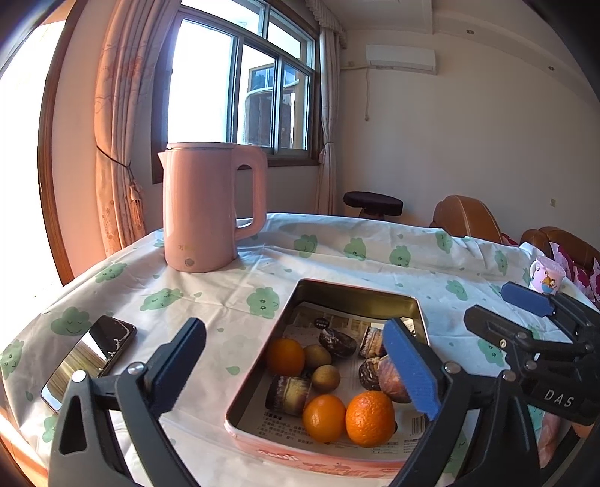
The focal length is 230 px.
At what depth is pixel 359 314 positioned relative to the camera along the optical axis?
28.2 cm

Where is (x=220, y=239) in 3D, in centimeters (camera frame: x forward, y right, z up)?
(37.5, -12.4, 2.9)

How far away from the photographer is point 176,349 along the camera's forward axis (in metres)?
0.081

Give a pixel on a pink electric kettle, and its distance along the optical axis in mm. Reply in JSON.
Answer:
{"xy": [204, 206], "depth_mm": 338}

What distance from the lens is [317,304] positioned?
0.292 m

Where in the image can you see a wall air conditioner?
(400, 60)

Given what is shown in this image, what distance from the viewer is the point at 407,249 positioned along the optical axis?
42.1 centimetres

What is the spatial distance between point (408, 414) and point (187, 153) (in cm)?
42.1

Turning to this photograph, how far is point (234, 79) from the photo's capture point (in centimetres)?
113.2

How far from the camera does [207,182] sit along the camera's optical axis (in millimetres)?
325

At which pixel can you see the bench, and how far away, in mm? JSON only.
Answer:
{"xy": [338, 255], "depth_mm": 422}

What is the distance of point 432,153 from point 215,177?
2.483 metres

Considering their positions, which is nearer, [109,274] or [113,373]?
[113,373]

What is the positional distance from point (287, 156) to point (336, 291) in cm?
183.9

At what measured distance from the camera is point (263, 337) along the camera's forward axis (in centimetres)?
24.5

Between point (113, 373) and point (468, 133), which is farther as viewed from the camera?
point (468, 133)

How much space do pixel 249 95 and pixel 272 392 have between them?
1807 millimetres

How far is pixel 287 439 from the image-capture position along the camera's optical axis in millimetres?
137

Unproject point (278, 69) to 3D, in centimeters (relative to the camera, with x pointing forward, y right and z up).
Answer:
(145.0, -12.7, 156.6)

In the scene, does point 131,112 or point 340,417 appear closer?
point 340,417

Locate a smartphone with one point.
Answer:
[90,360]
